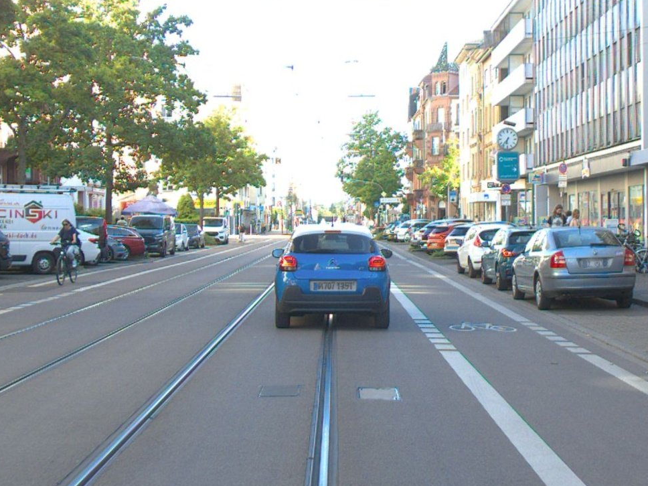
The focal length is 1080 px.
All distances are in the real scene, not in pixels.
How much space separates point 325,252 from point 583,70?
4134cm

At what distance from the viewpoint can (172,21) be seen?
160 feet

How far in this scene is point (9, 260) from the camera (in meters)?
31.2

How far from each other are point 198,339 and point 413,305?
6621 mm

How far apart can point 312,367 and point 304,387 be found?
1.42m

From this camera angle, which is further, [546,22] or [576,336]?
[546,22]

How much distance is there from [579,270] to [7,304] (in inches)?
453

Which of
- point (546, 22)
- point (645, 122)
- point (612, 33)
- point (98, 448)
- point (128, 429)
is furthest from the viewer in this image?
point (546, 22)

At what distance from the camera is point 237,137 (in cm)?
7717

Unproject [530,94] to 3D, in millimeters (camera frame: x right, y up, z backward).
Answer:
(14010, 9572, -72531)

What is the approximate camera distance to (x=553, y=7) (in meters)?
61.1

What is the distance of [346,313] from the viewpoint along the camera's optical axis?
15.2 metres

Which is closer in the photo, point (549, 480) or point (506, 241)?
point (549, 480)

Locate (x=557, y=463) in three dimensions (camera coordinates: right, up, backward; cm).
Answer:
(154, -139, -710)

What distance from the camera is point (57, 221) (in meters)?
34.1

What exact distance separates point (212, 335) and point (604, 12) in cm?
3939

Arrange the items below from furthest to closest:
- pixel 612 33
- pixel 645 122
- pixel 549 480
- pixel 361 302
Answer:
pixel 612 33, pixel 645 122, pixel 361 302, pixel 549 480

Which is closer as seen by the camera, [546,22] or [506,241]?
[506,241]

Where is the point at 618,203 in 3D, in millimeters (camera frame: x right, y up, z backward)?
(13869, 1756, -50290)

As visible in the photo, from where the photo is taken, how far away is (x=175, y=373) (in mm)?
11327

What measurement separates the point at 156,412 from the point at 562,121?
52199 mm

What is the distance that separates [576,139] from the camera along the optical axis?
5621 cm

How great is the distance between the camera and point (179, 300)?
22549 millimetres
